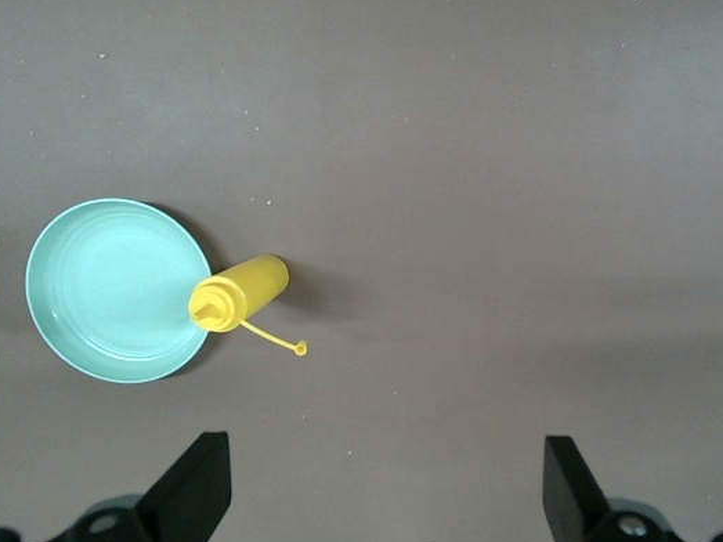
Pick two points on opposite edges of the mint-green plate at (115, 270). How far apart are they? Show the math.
Real size ≈ 19.6 cm
Edge pixels: (111, 380), (122, 199)
Apparent size = √((122 − 111)² + (380 − 199)²) = 181 px
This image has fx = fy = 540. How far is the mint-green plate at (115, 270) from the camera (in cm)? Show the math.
Depth = focal length × real size ÷ apparent size = 540 × 19.6 ÷ 181 = 58.5 cm
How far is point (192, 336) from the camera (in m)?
0.571
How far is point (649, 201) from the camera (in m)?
0.560
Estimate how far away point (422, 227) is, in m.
0.566
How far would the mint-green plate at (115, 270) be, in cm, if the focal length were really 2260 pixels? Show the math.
Depth = focal length × real size ÷ apparent size = 2260 × 19.6 ÷ 181 = 244.7 cm
